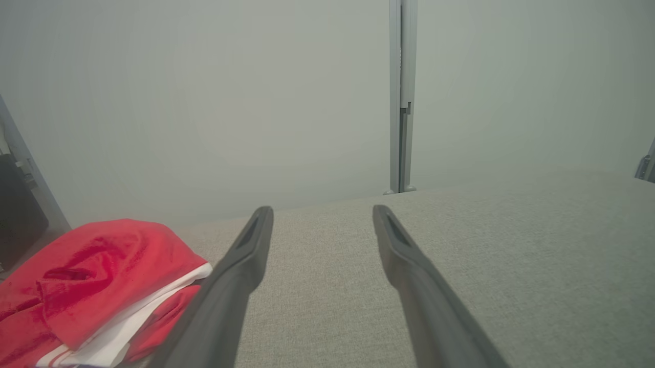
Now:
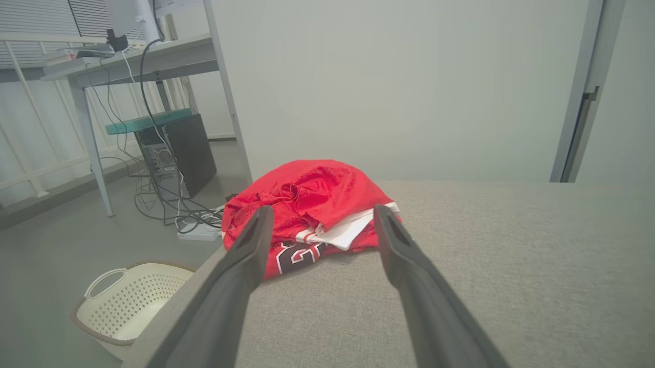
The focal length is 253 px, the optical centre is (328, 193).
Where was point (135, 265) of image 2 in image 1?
out of view
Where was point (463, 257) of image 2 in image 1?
[271, 328]
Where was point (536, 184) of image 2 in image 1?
[364, 204]
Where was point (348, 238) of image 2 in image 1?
[116, 347]
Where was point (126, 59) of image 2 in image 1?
out of view
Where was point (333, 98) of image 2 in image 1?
[162, 129]
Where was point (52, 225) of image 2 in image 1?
out of view
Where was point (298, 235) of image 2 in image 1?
[39, 362]
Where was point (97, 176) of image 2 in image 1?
out of view
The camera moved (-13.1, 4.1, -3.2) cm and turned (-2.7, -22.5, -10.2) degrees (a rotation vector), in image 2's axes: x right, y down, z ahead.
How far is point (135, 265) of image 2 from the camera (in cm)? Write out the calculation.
Match in image 1: out of view, so can't triangulate
Depth ~ 73.1 cm
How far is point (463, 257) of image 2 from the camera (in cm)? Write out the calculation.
Match in image 1: (271, 328)
Lens distortion: small
With the camera's turn undone = (271, 328) rotated by (2.7, 22.5, 10.2) degrees = (350, 307)
Disparity in x = 350 - 463 = -113 px
Pixels from centre = 350 - 328 = 22 px
Depth = (focal length * move right - pixels from centre * move ahead) / disparity = (253 * (-13.1) - 22 * (-3.2)) / (-113) = (-3314.3 - (-70.4)) / (-113) = -3243.9 / (-113) = 28.7 cm
